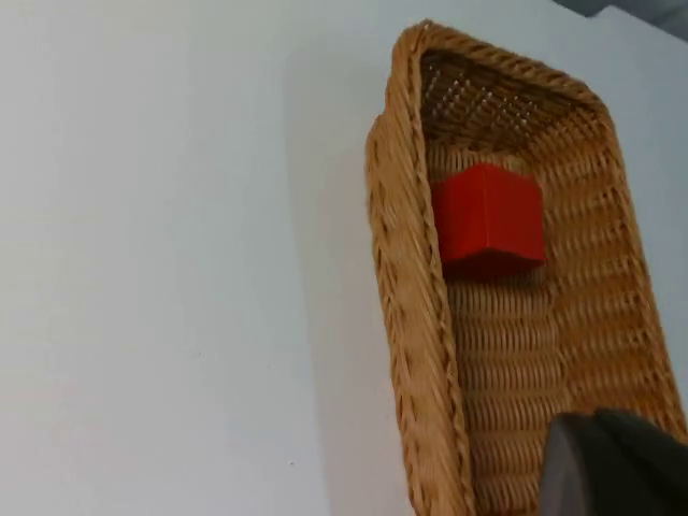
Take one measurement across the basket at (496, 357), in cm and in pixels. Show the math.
Actual size: about 24.9 cm
Edge pixels: (481, 42), (544, 438)
Size in the image = sqrt((544 - 481)^2 + (438 - 42)^2) = 401 px
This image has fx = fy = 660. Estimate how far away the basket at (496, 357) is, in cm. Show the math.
Depth = focal length * actual size / size in the image = 660 * 24.9 / 401 = 41.0 cm
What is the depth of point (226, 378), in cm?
32.0
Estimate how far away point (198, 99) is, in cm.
35.9
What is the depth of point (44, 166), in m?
0.303
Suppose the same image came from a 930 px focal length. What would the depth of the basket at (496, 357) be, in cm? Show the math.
Depth = focal length * actual size / size in the image = 930 * 24.9 / 401 = 57.7 cm
